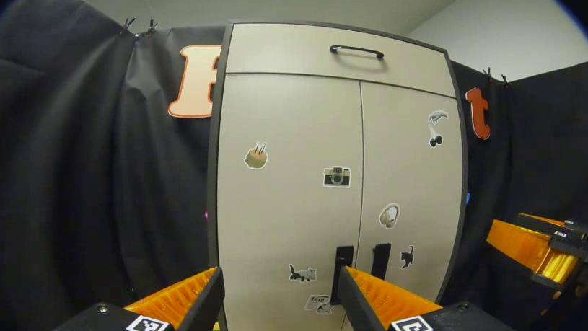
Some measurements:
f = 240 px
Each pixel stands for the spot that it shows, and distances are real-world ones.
Find the distance between point <420, 117> and point <359, 123>. Roughly is fine. Answer: 0.14 metres
Would you say point <132, 143> is behind point <420, 117>, depth-wise, from the camera's view? (Y/N) Answer: Y
Estimate depth: point <426, 273>. Roughly is fine. Answer: 0.38 metres
Tell me how far into the scene point <446, 58> sits, measured from the camera. Roughly is fine. Answer: 0.43 metres
Measure the straight-line distance from point <442, 89> to point <132, 143>. Roughly is fine. Answer: 0.87 metres
Estimate the real-world distance between point <345, 203> and point <426, 273>. Roughly is fine. Answer: 0.27 metres
Distance of point <442, 89> from the lens? Roughly is fine. Answer: 0.42 metres
